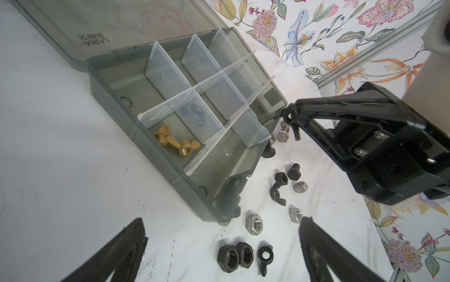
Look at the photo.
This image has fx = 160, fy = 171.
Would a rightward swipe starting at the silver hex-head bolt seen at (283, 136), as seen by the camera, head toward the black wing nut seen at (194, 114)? no
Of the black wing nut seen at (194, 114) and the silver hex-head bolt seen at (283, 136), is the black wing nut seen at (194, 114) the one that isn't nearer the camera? no
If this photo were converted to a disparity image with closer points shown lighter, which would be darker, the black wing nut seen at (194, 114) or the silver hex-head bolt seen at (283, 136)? the silver hex-head bolt
